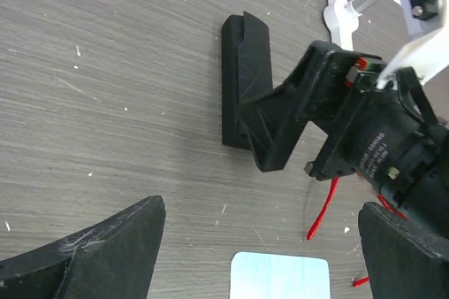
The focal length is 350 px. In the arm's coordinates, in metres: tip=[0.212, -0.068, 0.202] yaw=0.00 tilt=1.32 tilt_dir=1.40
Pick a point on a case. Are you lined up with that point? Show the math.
Case: at (244, 77)
Spot straight below the gripper: (136, 254)
Offset right in the image ≈ 0.077 m
Offset up in the image ≈ 0.193 m
Image right, in the arm's axes = (cos(yaw), sin(yaw)) = (cos(0.00), sin(0.00)) = (1.000, 0.000)
Image up, in the arm's axes = (-sin(yaw), cos(yaw)) = (0.000, 1.000)
Move = offset right · image right + offset up · image up = 0.077 · (1.000, 0.000) + 0.193 · (0.000, 1.000) = (0.077, 0.193) m
Goal = tip + move = (0.212, -0.068) + (0.077, 0.193) = (0.289, 0.125) m
Distance to move = √(0.077² + 0.193²) = 0.208 m
Lined up (within 0.02 m)? 0.208 ≥ 0.02, so no
